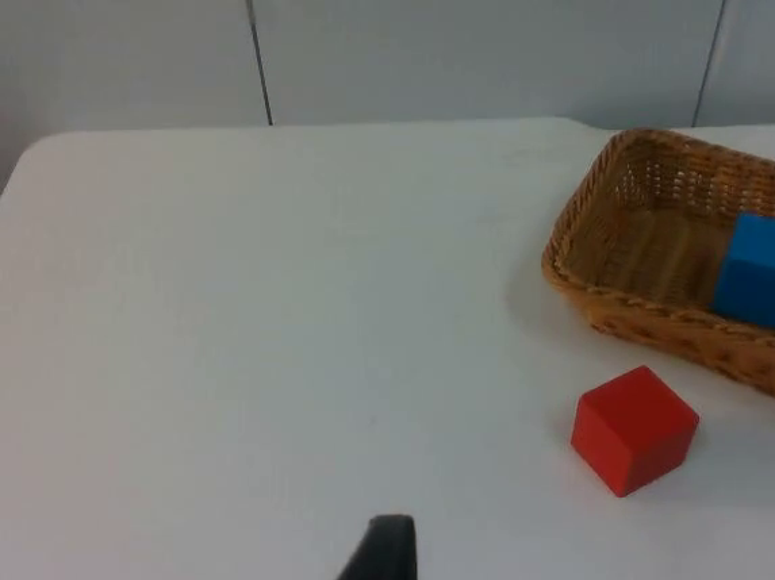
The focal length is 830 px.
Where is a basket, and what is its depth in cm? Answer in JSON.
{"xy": [595, 296], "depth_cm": 52.6}
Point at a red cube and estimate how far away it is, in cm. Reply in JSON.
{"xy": [635, 430], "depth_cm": 46.4}
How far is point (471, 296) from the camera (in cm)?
61.1
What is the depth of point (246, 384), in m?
0.549
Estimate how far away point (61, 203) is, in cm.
68.7
